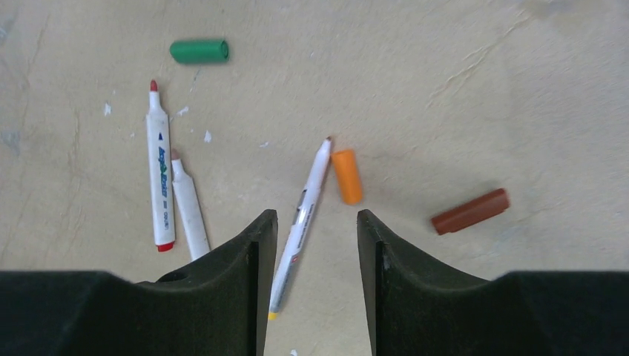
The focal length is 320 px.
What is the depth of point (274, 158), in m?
0.196
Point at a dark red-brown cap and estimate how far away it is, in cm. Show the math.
Location: (488, 205)
Opposite edges: (435, 228), (508, 197)
Size in the image = √((508 − 435)² + (228 − 197)²) = 79 px
Real size ≈ 4.1 cm
Distance from the camera = focal length × real size / size in the image = 320 × 4.1 / 79 = 16.6 cm
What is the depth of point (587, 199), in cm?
17.2
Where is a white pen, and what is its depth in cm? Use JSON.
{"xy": [311, 192], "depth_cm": 19.1}
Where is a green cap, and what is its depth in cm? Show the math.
Location: (190, 51)
Opposite edges: (170, 51), (228, 51)
Size in the image = 228 − 170 = 58 px
Real size ≈ 3.3 cm
Distance from the camera = focal length × real size / size in the image = 320 × 3.3 / 58 = 18.2 cm
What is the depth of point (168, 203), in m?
0.210
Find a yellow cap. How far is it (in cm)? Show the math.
Location: (343, 157)
Opposite edges: (341, 150), (355, 203)
Size in the image = √((355 − 341)² + (203 − 150)²) = 55 px
Real size ≈ 3.1 cm
Distance from the camera = focal length × real size / size in the image = 320 × 3.1 / 55 = 18.0 cm
